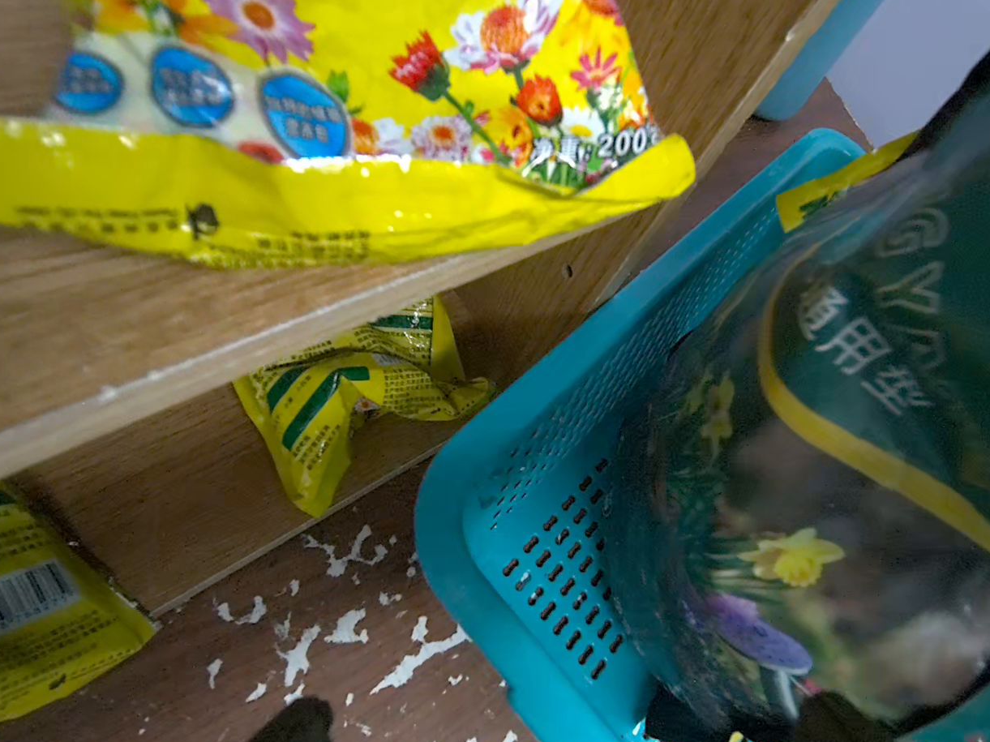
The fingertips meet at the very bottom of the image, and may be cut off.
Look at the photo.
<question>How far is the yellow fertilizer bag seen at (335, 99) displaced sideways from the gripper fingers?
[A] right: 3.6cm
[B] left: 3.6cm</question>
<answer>[B] left: 3.6cm</answer>
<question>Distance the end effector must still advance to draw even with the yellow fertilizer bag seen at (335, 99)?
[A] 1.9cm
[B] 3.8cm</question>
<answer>[B] 3.8cm</answer>
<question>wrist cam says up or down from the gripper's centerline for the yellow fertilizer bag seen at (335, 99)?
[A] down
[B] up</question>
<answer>[B] up</answer>
